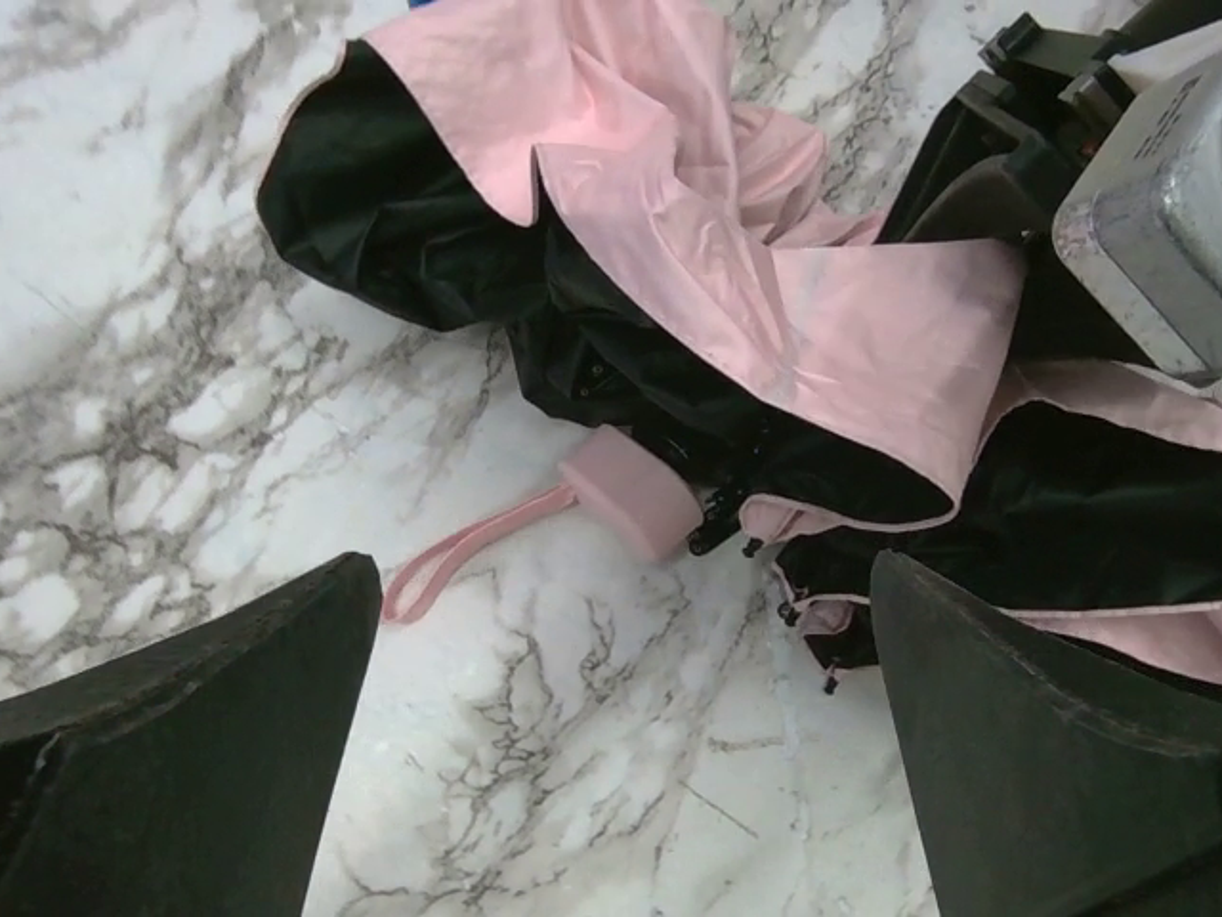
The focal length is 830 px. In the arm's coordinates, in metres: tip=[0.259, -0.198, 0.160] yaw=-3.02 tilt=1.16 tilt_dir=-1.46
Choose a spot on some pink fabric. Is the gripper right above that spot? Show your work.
Pink fabric: at (854, 329)
Where the gripper would land: (631, 639)
Offset right in the image ~ 0.052 m
Offset up in the image ~ 0.059 m
Image right, in the arm's axes = (cos(yaw), sin(yaw)) = (cos(-3.02), sin(-3.02)) = (-0.993, -0.121)
Image up, in the arm's axes = (-sin(yaw), cos(yaw)) = (0.121, -0.993)
Move = offset right * image right + offset up * image up = 0.052 * (-0.993, -0.121) + 0.059 * (0.121, -0.993) = (-0.044, -0.065) m
Goal = tip + move = (0.259, -0.198) + (-0.044, -0.065) = (0.215, -0.263) m
Length of the move = sqrt((-0.044)**2 + (-0.065)**2) = 0.078 m
Lined up (within 0.02 m)? 0.078 >= 0.02, so no
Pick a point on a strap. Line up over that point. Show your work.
Strap: at (455, 549)
Where the gripper would land: (631, 639)
Offset right in the image ~ -0.063 m
Offset up in the image ~ 0.032 m
Image right, in the arm's axes = (cos(yaw), sin(yaw)) = (cos(-3.02), sin(-3.02)) = (-0.993, -0.121)
Image up, in the arm's axes = (-sin(yaw), cos(yaw)) = (0.121, -0.993)
Move = offset right * image right + offset up * image up = -0.063 * (-0.993, -0.121) + 0.032 * (0.121, -0.993) = (0.066, -0.024) m
Goal = tip + move = (0.259, -0.198) + (0.066, -0.024) = (0.325, -0.222) m
Length of the move = sqrt(0.066**2 + (-0.024)**2) = 0.070 m
Lined up before moving (within 0.02 m)? 0.070 >= 0.02, so no
